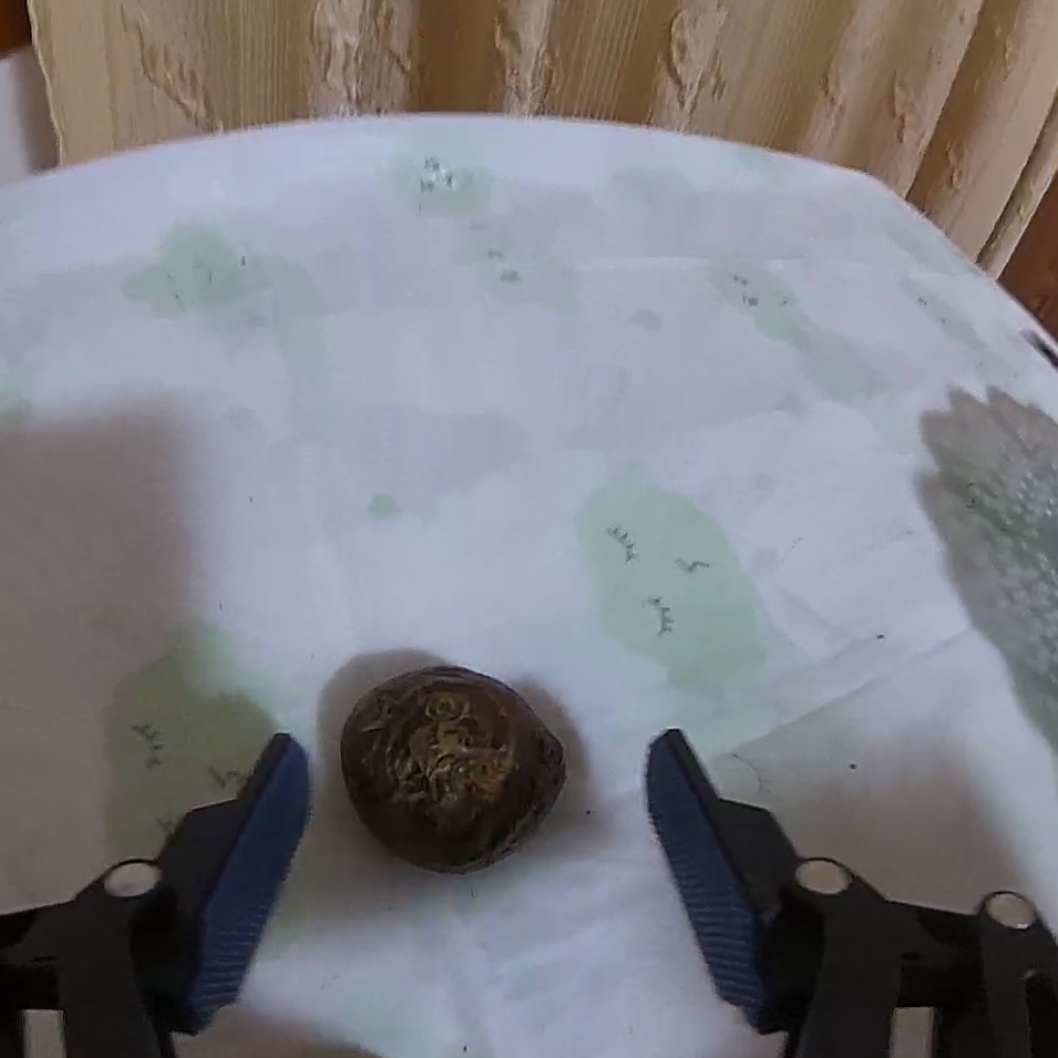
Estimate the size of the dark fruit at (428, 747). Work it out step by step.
Physical size ≈ 4.0 cm
Edge pixels: (371, 690), (521, 840)
Apparent size = sqrt((521 - 371)^2 + (840 - 690)^2) = 212 px
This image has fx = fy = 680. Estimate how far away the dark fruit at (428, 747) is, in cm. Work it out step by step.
Distance = focal length * physical size / apparent size = 680 * 4.0 / 212 = 12.8 cm
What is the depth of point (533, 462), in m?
0.19
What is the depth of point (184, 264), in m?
0.22
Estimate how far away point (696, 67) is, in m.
0.43
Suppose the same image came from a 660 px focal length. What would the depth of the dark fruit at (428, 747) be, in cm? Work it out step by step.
Distance = focal length * physical size / apparent size = 660 * 4.0 / 212 = 12.5 cm
